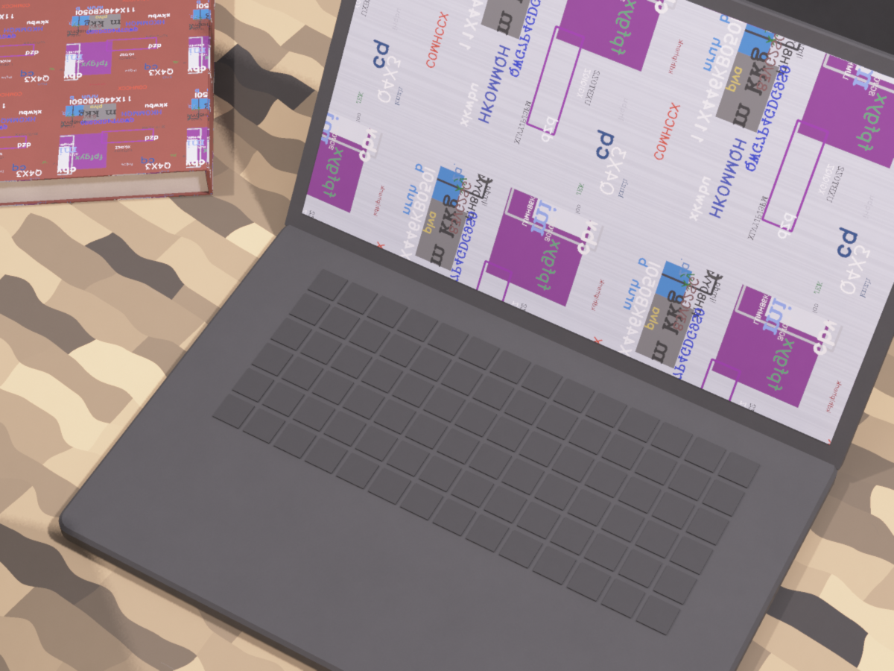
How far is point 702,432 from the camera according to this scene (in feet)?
3.34

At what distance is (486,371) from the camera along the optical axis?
104.3 cm

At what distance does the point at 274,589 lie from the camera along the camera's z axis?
968 millimetres

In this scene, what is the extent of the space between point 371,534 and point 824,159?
11.49 inches

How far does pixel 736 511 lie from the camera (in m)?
0.99

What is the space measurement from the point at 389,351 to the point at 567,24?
197 mm

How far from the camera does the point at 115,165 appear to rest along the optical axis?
1.12 m

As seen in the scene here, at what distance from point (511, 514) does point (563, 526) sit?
27 millimetres

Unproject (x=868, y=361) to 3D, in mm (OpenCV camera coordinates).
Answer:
(211, 13, 983)

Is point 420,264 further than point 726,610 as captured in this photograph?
Yes

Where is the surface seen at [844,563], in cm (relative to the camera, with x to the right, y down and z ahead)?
(20.0, 11.5, 98.6)

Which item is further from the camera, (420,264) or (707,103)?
(420,264)

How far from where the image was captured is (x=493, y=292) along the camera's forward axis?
1060mm

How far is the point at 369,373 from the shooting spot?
1.04 m

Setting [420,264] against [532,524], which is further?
[420,264]

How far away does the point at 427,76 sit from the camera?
1.04m

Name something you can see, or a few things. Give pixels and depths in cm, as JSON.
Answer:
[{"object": "laptop", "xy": [530, 344], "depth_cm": 105.3}]

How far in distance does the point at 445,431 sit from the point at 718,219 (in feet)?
0.58
